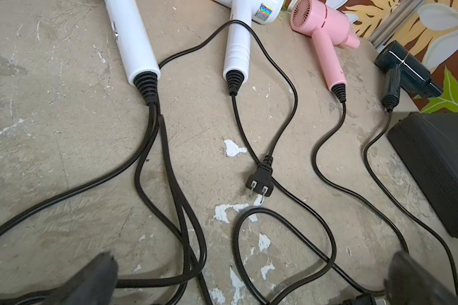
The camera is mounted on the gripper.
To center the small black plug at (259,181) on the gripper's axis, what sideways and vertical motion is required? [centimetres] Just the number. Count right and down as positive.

(0.4, 10.1)

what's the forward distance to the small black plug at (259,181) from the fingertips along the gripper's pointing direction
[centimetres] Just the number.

16.4

